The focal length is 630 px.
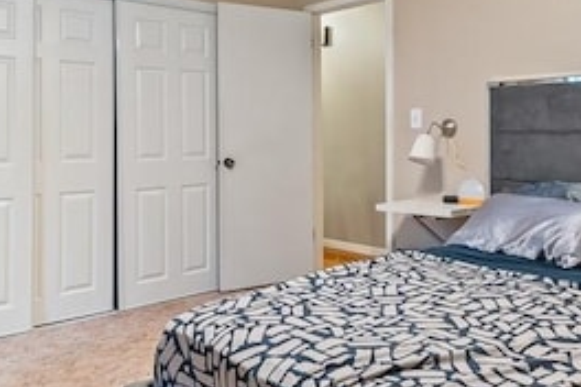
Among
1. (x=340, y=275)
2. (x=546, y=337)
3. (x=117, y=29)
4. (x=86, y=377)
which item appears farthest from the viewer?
(x=117, y=29)

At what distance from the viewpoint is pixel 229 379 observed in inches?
67.6

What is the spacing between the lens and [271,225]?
466 cm

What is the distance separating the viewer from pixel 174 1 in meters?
4.09

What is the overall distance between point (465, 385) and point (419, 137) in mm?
2572

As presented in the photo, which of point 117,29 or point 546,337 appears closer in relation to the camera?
point 546,337

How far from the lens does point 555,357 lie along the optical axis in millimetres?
1545

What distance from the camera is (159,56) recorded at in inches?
161

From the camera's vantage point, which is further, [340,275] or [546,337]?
[340,275]

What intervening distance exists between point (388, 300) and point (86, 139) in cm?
246

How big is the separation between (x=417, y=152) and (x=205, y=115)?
5.03 feet

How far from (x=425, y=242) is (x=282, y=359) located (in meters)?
2.31

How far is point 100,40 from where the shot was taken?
3.85 meters

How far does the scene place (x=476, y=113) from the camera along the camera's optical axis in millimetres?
3606

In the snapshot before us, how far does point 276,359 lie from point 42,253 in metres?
2.56

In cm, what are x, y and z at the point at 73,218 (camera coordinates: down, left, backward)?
(13, 130, -386)

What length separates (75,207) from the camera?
152 inches

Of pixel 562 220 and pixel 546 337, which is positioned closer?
pixel 546 337

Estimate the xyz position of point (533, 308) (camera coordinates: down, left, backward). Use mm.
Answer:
(343, -745, -1951)

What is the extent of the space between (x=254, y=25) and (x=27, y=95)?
1635 millimetres

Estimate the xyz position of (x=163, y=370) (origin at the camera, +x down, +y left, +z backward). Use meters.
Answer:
(0.53, 0.38, -2.00)

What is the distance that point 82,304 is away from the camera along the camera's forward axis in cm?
394

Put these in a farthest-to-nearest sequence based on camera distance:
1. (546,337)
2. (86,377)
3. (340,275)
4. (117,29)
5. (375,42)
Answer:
(375,42), (117,29), (86,377), (340,275), (546,337)
